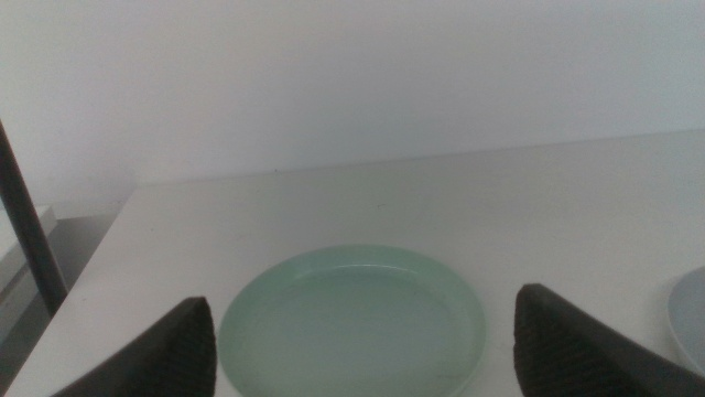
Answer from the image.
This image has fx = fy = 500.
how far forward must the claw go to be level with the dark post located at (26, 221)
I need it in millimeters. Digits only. 275
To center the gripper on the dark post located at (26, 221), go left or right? left
